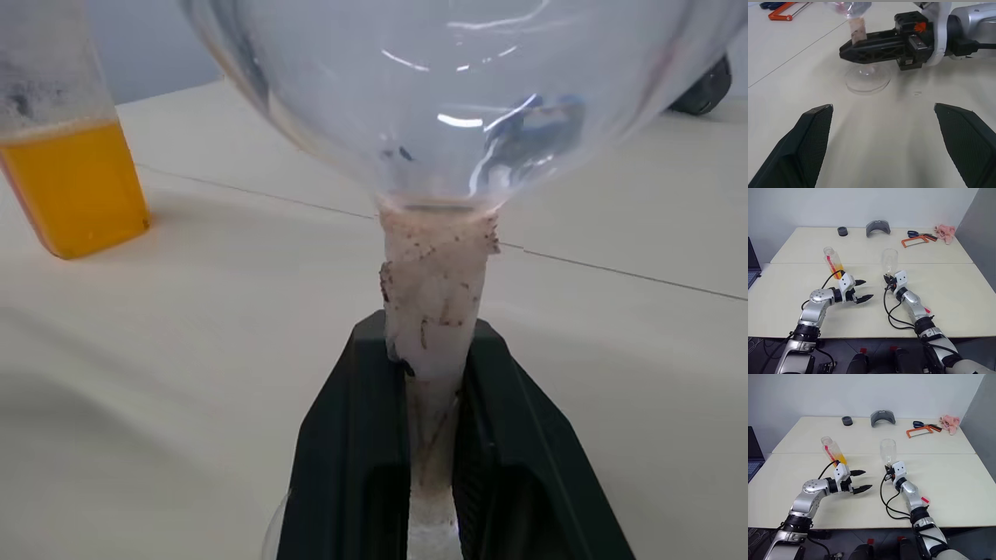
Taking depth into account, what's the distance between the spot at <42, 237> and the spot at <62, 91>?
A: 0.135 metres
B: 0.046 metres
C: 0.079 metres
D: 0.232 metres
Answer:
C: 0.079 metres
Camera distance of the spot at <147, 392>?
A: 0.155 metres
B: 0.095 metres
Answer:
A: 0.155 metres
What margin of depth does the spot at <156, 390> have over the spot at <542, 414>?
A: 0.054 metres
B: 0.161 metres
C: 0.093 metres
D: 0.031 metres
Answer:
C: 0.093 metres
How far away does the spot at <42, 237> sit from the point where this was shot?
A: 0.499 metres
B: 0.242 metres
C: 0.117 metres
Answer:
B: 0.242 metres
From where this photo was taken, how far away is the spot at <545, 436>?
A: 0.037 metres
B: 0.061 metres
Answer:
B: 0.061 metres
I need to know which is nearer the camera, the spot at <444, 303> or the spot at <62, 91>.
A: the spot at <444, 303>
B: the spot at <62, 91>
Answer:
A: the spot at <444, 303>
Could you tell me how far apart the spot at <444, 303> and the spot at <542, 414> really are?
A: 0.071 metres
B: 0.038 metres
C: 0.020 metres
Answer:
C: 0.020 metres
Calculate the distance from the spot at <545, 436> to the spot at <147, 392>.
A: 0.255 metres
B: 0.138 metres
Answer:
B: 0.138 metres
